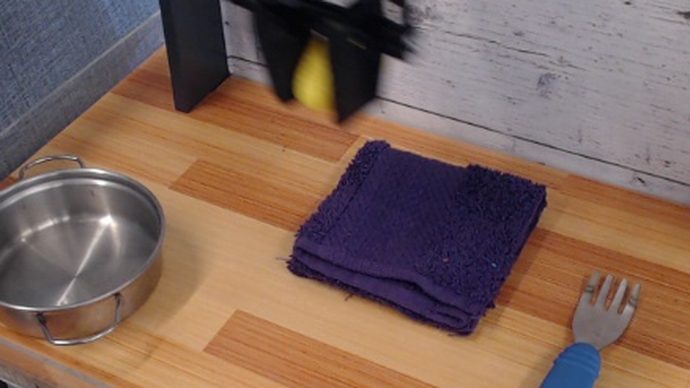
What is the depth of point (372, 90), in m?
0.43
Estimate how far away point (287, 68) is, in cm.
43.9
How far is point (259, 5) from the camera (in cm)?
41.6
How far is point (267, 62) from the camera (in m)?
0.43
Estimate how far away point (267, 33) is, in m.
0.42
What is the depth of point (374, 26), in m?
0.39
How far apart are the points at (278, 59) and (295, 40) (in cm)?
1.3
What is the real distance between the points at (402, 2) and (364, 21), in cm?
2.2
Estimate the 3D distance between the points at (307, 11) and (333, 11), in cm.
1.3
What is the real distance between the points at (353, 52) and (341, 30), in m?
0.01
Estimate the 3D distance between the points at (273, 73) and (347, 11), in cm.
5.7
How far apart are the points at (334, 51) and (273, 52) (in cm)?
4.0
